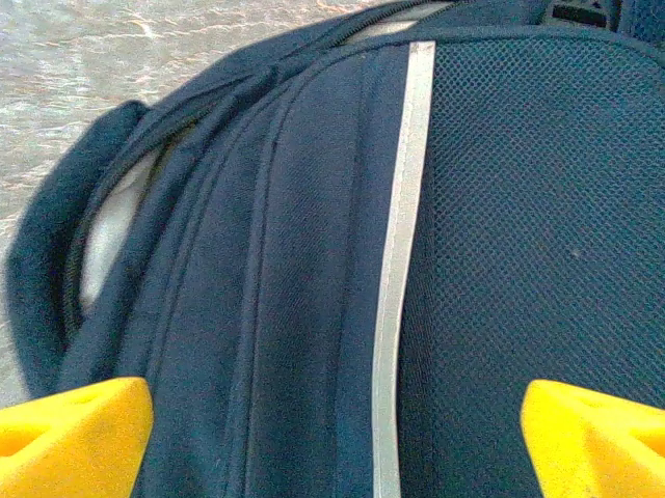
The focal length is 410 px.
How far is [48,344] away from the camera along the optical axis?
14.6 cm

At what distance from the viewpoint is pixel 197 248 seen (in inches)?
5.37

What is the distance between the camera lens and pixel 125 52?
0.249m

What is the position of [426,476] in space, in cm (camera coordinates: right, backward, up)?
(2.7, -12.3, -7.1)

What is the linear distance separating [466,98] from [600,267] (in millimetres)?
77

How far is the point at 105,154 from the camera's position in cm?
16.3

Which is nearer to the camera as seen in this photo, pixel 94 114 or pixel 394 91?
pixel 394 91

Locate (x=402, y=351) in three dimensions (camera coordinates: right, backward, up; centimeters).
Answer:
(2.1, -12.8, -3.3)

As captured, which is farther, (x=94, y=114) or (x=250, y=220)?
(x=94, y=114)

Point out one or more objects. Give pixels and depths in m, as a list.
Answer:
- large navy-blue fabric backpack (313, 260): 0.135 m

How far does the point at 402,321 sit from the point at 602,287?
0.224 feet

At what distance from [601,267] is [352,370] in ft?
0.297

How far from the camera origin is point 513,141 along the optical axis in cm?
15.0

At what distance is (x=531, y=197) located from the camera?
0.469 ft

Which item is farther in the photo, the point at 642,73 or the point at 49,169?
the point at 49,169

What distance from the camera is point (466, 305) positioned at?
5.22 inches

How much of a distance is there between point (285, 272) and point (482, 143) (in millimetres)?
86

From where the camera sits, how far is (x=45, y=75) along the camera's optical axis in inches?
9.68
